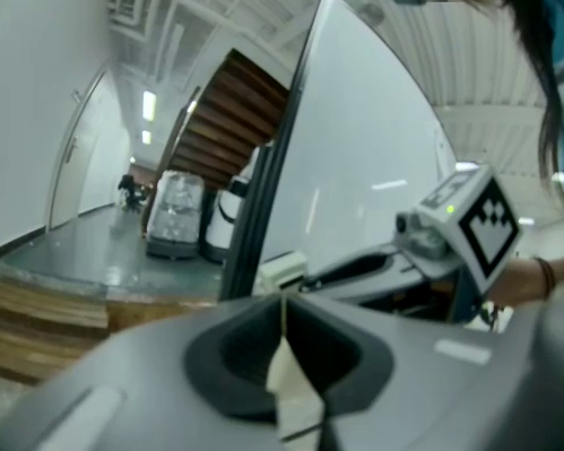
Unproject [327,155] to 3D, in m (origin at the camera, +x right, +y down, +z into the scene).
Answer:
(0.073, -0.112, 0.253)

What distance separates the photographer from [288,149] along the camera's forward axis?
222mm

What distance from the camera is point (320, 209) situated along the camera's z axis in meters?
0.257

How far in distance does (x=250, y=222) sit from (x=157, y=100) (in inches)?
140.07

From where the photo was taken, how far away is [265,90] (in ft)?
5.909

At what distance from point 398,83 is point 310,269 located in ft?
1.992

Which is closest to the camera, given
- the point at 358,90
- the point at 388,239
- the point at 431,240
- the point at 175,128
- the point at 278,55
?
the point at 431,240

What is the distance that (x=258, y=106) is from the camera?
2.016 meters

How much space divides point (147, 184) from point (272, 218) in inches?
217.36

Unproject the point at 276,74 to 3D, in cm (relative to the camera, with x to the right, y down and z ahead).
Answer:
(-6.8, -175.6, 154.2)

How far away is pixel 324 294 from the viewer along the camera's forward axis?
131 millimetres

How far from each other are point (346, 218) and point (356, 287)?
0.183 metres

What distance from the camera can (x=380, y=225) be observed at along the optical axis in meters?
0.337

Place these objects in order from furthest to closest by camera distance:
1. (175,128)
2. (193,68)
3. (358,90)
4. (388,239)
(175,128)
(193,68)
(388,239)
(358,90)

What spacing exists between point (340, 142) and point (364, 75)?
0.225 meters

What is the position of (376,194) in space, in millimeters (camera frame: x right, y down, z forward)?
(197, -61, 322)

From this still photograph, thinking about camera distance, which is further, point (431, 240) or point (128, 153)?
point (128, 153)

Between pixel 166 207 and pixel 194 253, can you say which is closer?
pixel 166 207

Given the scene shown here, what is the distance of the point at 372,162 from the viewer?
12.10 inches

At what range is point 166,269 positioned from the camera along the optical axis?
162.9cm

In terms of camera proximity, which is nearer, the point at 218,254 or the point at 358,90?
the point at 358,90

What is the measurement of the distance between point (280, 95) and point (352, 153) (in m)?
2.244

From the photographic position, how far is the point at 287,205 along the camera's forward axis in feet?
0.758
